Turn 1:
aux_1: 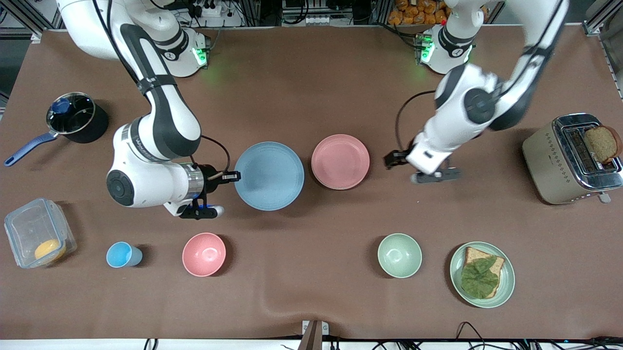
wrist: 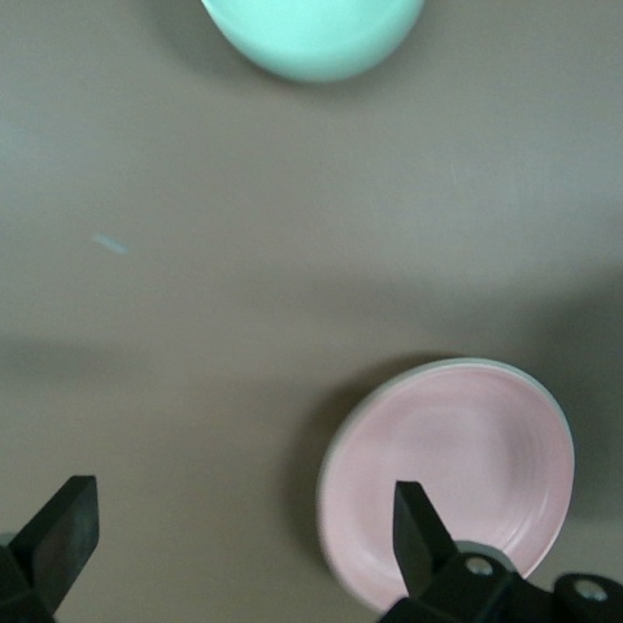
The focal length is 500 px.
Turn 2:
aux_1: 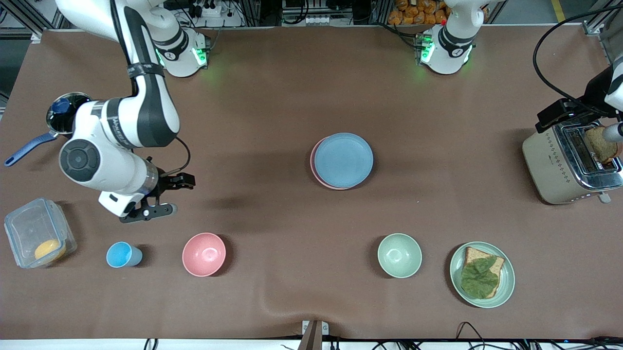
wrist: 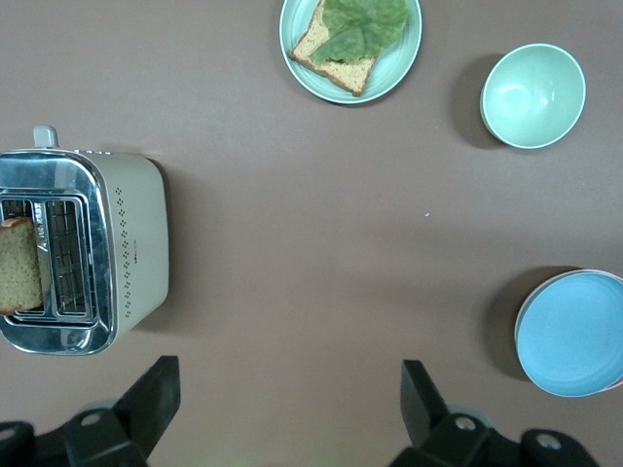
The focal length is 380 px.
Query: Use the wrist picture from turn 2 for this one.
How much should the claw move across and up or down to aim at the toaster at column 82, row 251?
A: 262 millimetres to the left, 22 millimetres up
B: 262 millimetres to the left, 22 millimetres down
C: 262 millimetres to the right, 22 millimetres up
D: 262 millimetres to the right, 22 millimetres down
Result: A
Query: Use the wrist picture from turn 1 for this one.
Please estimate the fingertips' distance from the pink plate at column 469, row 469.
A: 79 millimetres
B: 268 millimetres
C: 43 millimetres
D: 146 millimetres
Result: B
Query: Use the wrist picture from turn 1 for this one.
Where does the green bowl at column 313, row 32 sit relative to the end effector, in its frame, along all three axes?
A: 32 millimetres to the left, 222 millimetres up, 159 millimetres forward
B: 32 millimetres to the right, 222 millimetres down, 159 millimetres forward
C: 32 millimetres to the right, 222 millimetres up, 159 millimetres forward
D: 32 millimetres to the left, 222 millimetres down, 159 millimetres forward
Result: C
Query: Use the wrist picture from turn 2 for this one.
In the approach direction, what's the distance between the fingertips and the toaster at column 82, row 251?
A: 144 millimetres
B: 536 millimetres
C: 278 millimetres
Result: C
